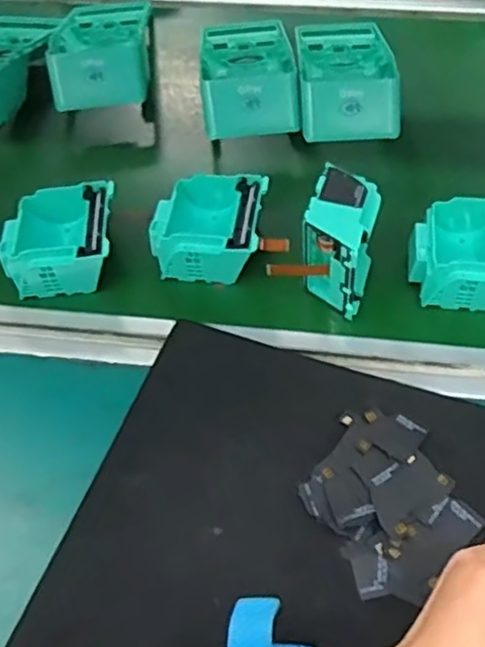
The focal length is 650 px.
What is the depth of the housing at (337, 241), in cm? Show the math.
Edges: (348, 172), (327, 303)
True size ≈ 8.9 cm
Size in pixels = √((348 − 327)² + (303 − 172)²) = 133 px
Distance = focal length × true size ÷ size in pixels = 650 × 8.9 ÷ 133 = 43.5 cm
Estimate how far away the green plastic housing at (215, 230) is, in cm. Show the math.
Edges: (149, 237), (260, 237)
True size ≈ 8.2 cm
Size in pixels = 260 − 149 = 111 px
Distance = focal length × true size ÷ size in pixels = 650 × 8.2 ÷ 111 = 48.0 cm
